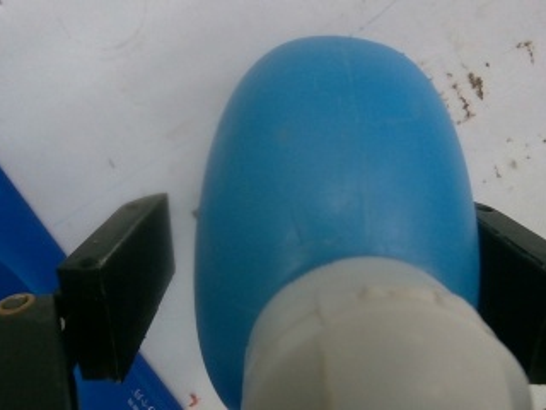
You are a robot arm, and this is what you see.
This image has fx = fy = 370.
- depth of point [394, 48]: 8 inches
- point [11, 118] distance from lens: 8 inches
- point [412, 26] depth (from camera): 8 inches
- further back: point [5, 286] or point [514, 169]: point [514, 169]
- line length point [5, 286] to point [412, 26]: 10 inches
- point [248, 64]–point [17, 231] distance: 6 inches
